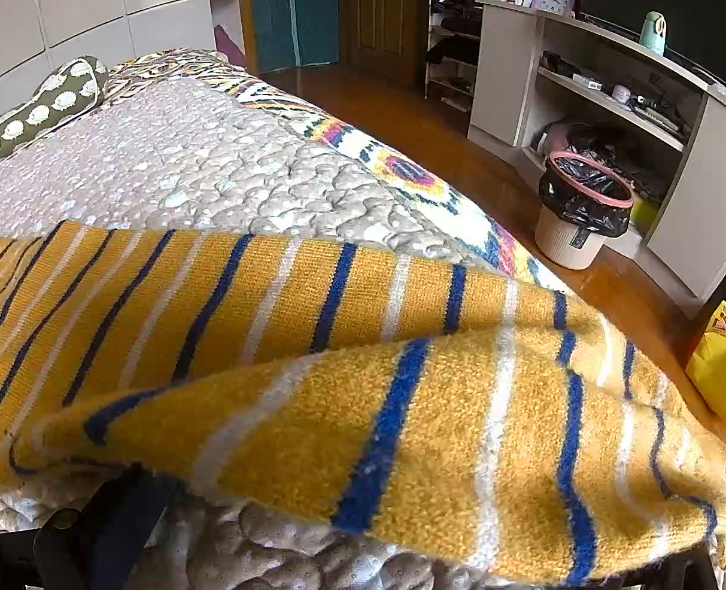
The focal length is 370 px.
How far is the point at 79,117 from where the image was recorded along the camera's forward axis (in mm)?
427

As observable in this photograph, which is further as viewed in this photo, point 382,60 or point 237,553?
point 382,60

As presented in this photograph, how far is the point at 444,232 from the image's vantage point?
17.0 centimetres

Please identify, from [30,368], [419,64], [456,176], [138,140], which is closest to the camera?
[30,368]

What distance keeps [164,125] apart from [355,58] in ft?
9.649

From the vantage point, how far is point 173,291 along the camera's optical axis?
12.0 cm

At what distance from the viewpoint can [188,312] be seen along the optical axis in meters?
0.114

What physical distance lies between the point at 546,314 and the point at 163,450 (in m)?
0.117

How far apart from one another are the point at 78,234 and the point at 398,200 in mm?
170

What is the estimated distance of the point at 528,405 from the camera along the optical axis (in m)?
0.077

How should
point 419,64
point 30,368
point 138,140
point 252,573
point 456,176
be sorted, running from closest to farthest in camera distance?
point 252,573 → point 30,368 → point 138,140 → point 456,176 → point 419,64

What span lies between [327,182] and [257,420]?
155 mm

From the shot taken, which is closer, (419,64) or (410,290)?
(410,290)

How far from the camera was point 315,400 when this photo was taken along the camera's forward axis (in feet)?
0.234

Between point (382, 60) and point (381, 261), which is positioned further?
point (382, 60)

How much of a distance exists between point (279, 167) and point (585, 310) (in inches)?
7.10

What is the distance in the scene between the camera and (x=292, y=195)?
18.6cm

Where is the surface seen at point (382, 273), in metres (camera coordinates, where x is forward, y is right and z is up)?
(0.125, 0.007, 0.007)

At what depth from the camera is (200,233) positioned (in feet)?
0.469

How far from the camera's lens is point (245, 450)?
62 mm

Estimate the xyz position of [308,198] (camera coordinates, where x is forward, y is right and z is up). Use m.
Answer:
(0.184, -0.027, 0.050)

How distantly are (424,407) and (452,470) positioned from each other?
0.015m

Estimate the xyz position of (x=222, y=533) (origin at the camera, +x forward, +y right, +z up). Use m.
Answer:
(0.079, -0.038, -0.065)
